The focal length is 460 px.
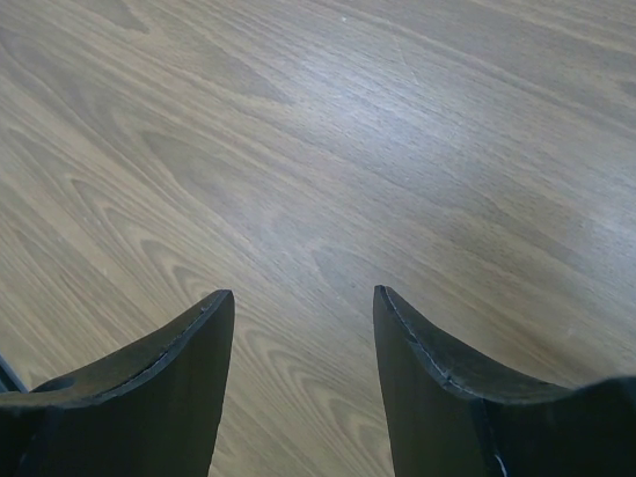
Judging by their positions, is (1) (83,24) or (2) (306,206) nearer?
(2) (306,206)

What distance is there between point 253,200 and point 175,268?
7.7 cm

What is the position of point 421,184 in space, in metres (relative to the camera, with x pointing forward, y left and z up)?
(0.234, -0.053, 0.027)

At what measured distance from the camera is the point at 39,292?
1.244 ft

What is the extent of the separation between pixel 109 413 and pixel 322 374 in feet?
0.688

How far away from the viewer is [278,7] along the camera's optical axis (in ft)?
0.887

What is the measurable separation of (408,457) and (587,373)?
151 millimetres

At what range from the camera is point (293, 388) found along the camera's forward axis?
27.0 cm

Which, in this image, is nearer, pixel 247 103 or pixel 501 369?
pixel 501 369

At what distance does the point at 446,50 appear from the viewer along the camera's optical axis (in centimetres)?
22.7

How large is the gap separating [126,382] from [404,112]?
200mm

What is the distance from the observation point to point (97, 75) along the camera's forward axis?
343 millimetres

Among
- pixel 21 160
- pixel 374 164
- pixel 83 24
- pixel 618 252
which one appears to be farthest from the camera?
pixel 21 160

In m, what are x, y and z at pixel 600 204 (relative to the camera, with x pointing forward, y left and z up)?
(0.199, -0.124, 0.015)

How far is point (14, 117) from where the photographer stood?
1.284 ft

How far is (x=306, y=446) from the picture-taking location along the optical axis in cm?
26.7

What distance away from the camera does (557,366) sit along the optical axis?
20.7 centimetres

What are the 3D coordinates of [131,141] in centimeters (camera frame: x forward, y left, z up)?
(32.7, 13.4, 6.9)

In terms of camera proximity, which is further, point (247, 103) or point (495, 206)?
point (247, 103)

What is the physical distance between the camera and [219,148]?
292 millimetres

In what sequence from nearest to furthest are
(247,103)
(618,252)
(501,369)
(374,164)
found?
1. (501,369)
2. (618,252)
3. (374,164)
4. (247,103)

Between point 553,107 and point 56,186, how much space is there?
0.357 meters

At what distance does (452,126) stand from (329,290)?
0.108 m
